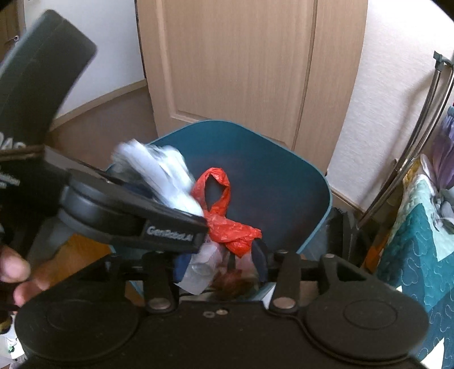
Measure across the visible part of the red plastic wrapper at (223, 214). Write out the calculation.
True size ≈ 15.3 cm
Edge pixels: (200, 176), (246, 252)
Apparent size = √((246 − 200)² + (252 − 176)²) = 89 px
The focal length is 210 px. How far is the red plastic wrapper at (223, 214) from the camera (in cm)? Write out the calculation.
Distance = focal length × true size ÷ apparent size = 210 × 15.3 ÷ 89 = 36.1 cm
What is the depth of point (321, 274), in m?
0.079
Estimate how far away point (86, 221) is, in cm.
7.2
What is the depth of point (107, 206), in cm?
7.7
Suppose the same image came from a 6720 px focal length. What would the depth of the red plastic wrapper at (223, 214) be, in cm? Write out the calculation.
Distance = focal length × true size ÷ apparent size = 6720 × 15.3 ÷ 89 = 1155.2 cm
